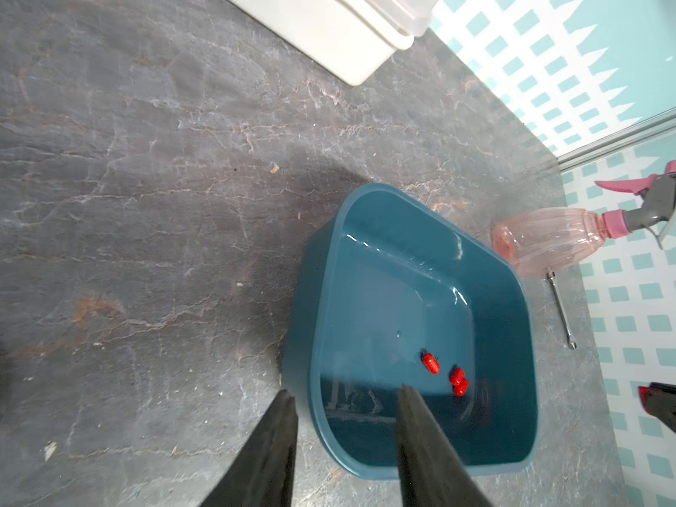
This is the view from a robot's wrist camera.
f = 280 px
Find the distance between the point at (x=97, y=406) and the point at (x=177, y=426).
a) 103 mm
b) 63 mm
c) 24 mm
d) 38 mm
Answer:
d
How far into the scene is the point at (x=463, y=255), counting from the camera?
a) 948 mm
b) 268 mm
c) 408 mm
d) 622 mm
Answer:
b
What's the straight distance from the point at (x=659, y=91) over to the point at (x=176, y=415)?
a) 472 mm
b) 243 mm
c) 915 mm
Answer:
c
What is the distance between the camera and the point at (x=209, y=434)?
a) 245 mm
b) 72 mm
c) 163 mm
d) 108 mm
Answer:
c
